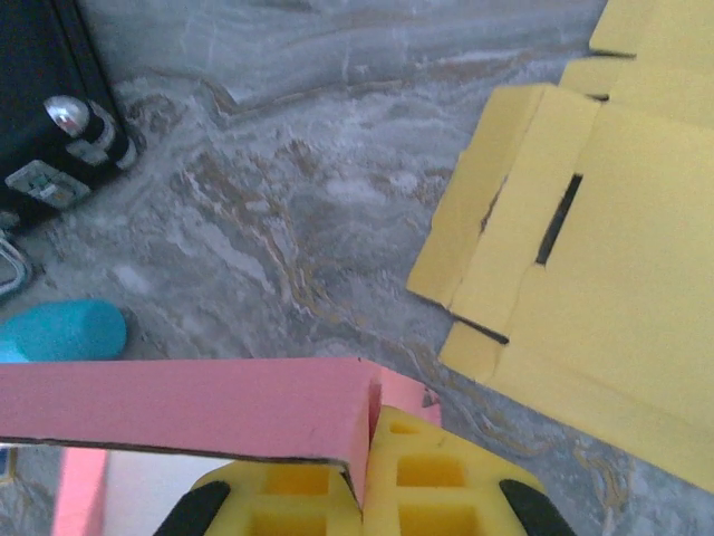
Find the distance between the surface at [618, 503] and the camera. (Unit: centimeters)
The distance between the camera and the surface at [618, 503] comes out to 19.9 centimeters.
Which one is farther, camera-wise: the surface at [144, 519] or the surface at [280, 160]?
Measured from the camera, the farther of the surface at [144, 519] and the surface at [280, 160] is the surface at [280, 160].
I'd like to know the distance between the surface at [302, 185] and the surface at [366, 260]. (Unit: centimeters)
From the surface at [302, 185] to the surface at [366, 260] it is 6.6 centimeters.
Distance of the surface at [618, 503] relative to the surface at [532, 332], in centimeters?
A string stretched from the surface at [532, 332] to the surface at [618, 503] would measure 8.5 centimeters.
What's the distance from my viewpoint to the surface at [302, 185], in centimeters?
The depth at the surface at [302, 185] is 27.6 centimeters.
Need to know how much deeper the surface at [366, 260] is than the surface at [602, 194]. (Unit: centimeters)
From the camera, the surface at [366, 260] is more distant than the surface at [602, 194] by 4.1 centimeters.
